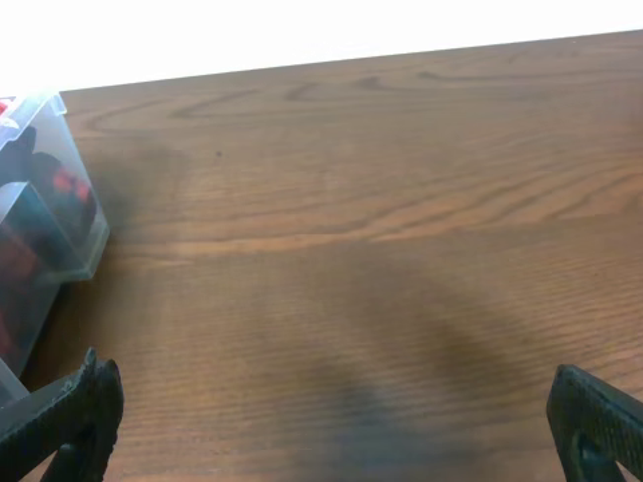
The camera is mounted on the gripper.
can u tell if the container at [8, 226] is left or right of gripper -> left
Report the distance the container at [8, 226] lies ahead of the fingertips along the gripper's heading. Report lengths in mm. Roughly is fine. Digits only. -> 162
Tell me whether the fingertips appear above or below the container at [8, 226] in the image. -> below
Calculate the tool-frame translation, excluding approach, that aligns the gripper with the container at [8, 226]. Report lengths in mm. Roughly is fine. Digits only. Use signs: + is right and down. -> [-194, 28]
